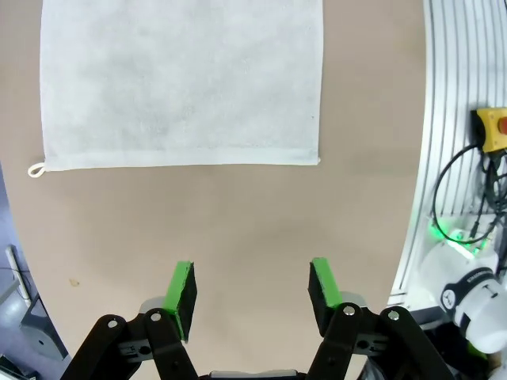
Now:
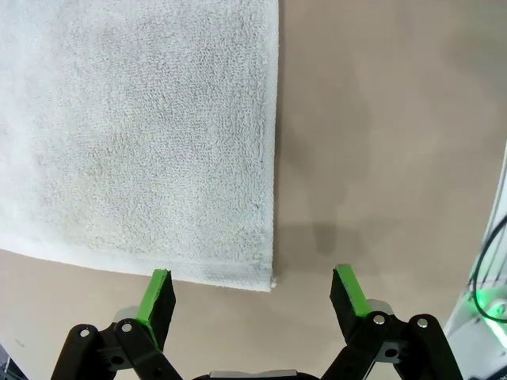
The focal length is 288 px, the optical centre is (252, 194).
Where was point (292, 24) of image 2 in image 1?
[327, 40]
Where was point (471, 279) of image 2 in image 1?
[431, 212]
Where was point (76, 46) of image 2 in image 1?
[219, 34]
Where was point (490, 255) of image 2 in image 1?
[442, 193]
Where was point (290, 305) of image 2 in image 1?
[325, 178]
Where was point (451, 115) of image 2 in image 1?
[394, 79]
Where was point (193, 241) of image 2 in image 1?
[277, 139]
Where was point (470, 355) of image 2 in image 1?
[442, 269]
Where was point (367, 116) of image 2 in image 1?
[357, 79]
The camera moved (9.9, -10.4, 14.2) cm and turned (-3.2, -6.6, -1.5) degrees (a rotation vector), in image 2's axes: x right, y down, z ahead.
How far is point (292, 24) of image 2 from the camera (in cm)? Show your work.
Same point in image 1: (327, 40)
Lens distortion: too large to triangulate
Depth ≈ 11.3 cm
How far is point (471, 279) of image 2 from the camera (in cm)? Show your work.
Same point in image 1: (431, 212)
Lens distortion: too large to triangulate
Depth ≈ 30.8 cm
